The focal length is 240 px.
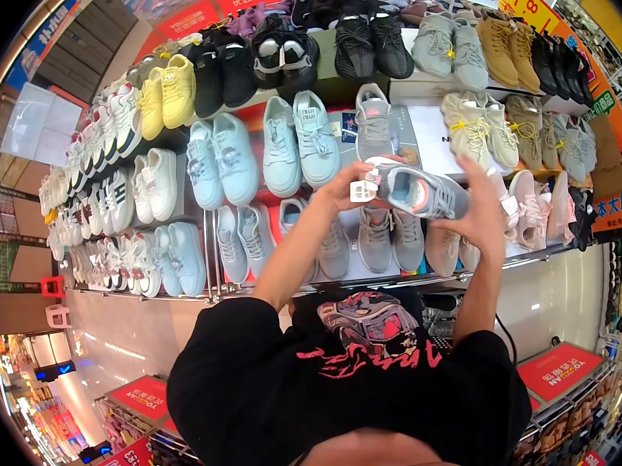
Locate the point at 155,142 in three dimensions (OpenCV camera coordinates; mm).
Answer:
(-494, -282, 598)

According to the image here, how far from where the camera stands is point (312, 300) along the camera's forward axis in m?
0.568

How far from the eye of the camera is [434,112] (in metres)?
0.540

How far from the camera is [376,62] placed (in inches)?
18.13

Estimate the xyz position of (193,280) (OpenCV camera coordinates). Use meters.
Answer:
(-0.380, 0.152, 0.691)

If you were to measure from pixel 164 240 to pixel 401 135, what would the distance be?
79.5cm

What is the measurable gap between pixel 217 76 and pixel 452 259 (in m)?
0.794

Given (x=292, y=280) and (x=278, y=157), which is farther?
(x=278, y=157)

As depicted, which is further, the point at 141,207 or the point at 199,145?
the point at 141,207

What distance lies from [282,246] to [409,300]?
1.113 ft

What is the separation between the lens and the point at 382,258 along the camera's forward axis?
24.13 inches

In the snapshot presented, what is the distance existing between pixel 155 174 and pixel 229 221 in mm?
281

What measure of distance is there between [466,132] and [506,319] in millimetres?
1482

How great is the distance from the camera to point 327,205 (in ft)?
1.454

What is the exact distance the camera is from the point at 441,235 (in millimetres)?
576

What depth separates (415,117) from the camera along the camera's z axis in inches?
21.61

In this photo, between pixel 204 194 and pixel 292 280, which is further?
pixel 204 194

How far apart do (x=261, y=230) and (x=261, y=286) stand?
26.7 cm

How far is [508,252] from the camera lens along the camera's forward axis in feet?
1.919

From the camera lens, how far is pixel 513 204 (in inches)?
18.18

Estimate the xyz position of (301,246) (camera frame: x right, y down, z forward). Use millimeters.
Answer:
(-16, 25, 430)
